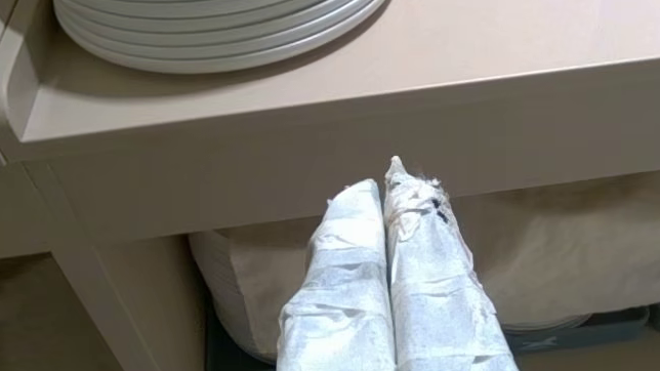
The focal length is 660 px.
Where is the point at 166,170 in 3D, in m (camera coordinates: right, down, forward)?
(-0.102, -0.009, 0.412)

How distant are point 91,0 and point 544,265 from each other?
19.90 inches

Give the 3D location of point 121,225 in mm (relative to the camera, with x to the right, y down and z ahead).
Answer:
(-143, 28, 448)

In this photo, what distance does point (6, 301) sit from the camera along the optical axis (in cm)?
83.5

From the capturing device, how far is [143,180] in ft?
1.366

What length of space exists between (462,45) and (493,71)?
1.20 inches

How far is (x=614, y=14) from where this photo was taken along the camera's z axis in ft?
1.390

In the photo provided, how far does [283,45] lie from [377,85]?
2.37 inches

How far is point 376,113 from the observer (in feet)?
1.294

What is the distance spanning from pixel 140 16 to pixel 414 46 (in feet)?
0.534

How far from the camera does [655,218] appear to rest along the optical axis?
0.666 metres

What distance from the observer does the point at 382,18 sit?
1.429 ft

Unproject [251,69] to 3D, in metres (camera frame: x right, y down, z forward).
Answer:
(-0.049, -0.071, 0.412)

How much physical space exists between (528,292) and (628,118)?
1.085 feet

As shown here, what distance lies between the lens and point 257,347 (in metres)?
0.736

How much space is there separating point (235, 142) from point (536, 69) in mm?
183

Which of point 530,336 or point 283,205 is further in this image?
point 530,336

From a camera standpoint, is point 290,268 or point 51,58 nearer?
point 51,58

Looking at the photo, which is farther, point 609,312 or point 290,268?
point 609,312

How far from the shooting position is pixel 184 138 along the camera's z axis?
395 mm

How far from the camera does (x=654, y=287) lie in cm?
73.8

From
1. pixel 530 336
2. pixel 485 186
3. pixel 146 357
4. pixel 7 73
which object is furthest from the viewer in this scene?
pixel 530 336

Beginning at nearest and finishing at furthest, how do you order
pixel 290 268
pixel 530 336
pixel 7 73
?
pixel 7 73 < pixel 290 268 < pixel 530 336
